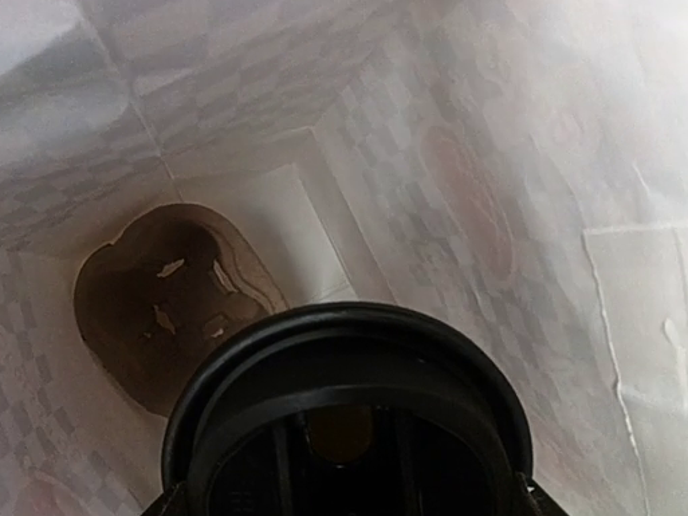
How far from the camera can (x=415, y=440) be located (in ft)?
0.279

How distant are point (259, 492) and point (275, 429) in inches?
0.57

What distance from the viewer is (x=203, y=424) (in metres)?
0.087

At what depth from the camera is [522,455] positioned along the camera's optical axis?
0.093 m

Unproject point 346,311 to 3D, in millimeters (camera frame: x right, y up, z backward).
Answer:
(1, -11, -93)

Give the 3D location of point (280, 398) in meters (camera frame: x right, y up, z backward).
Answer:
(-0.011, -0.024, -0.078)

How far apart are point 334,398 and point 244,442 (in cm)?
1.9

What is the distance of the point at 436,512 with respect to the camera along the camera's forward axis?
0.084m

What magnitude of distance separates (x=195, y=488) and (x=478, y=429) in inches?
2.20

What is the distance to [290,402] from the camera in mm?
77

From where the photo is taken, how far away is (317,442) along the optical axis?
8.6 centimetres

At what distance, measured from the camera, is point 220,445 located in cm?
7.8

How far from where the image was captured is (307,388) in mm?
78

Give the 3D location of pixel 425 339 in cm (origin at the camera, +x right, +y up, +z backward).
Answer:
(1.7, -1.7, -9.4)

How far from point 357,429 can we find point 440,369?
21mm

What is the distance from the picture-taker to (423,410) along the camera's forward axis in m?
0.079
